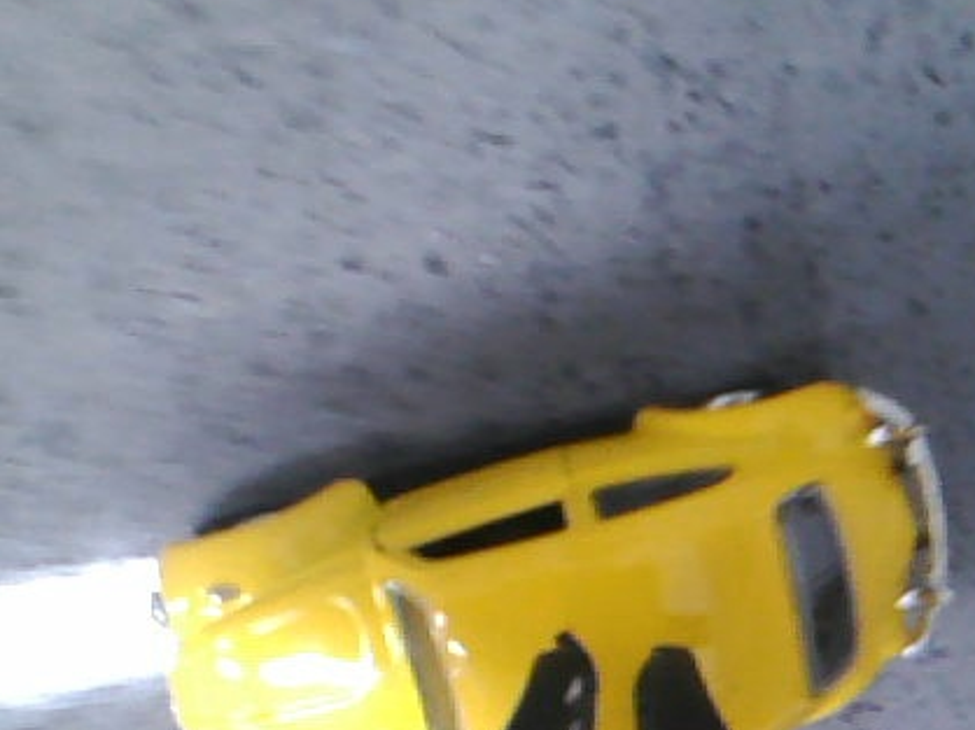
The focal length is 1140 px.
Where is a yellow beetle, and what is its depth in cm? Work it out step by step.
Position in the image: (358, 635)
Opposite edges: (174, 711), (943, 529)
Span in the image = √((943 - 174)² + (711 - 529)²) = 790 px
Real span ≈ 10.1 cm
Depth = focal length · real span / span in the image = 1140 · 10.1 / 790 = 14.6 cm
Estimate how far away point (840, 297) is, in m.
0.172
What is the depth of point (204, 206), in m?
0.159
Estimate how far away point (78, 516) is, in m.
0.163
